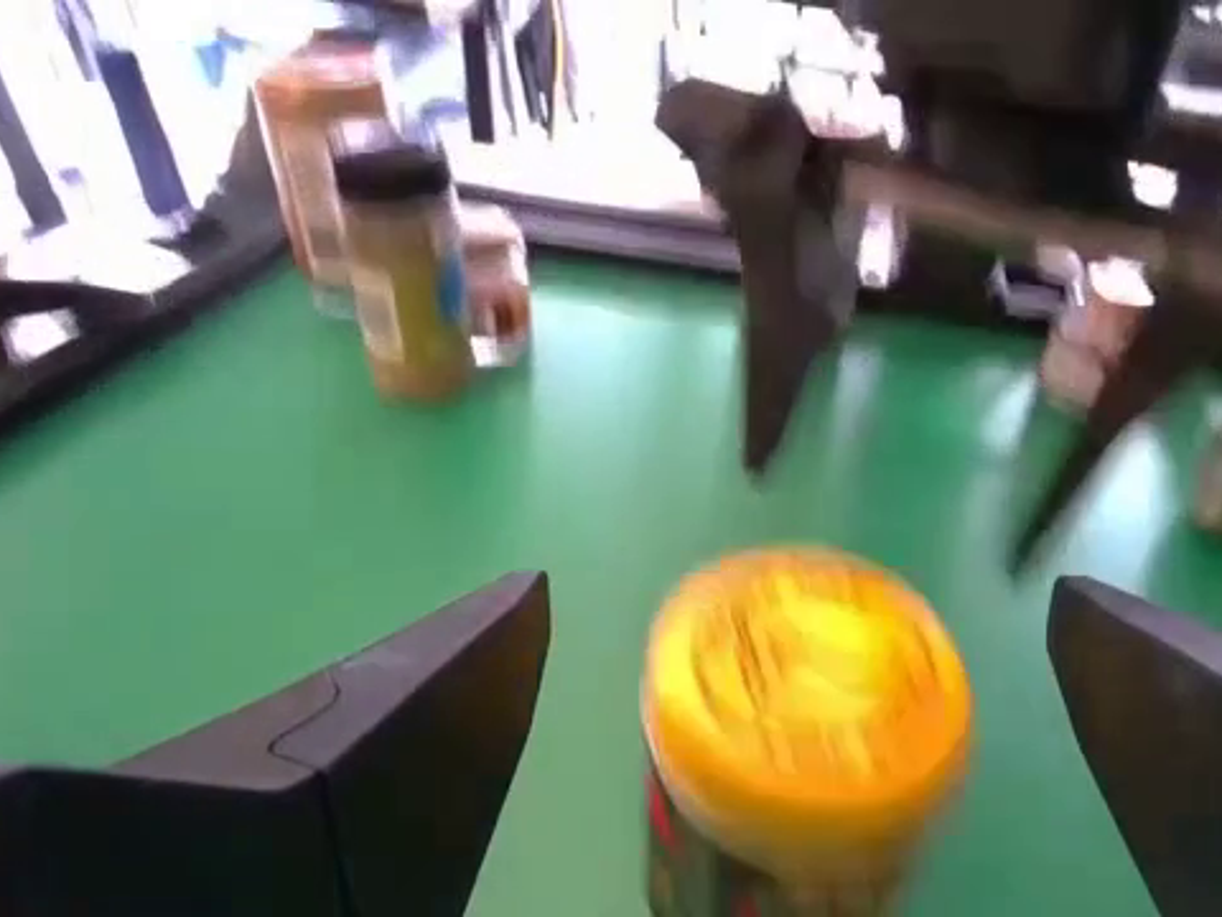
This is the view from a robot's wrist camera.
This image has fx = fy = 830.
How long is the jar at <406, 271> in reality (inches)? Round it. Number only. 4
